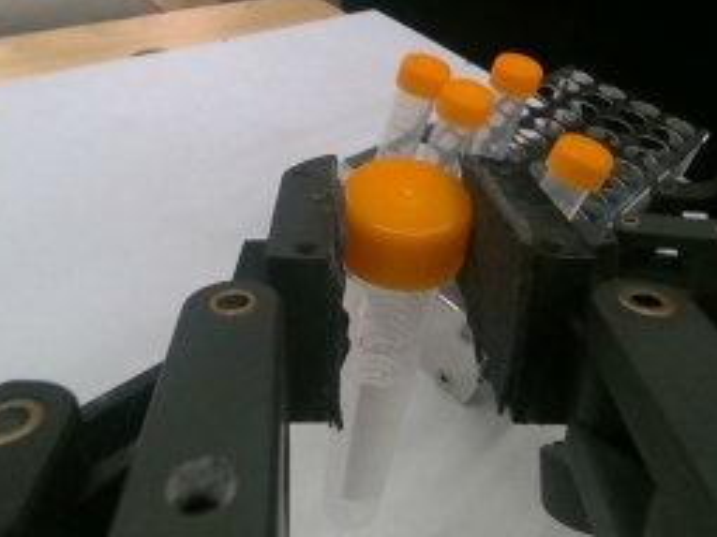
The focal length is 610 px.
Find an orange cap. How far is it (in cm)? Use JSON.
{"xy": [580, 156], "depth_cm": 21.3}
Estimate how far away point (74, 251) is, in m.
0.30
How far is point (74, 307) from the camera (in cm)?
27.5
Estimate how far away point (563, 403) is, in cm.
8.3
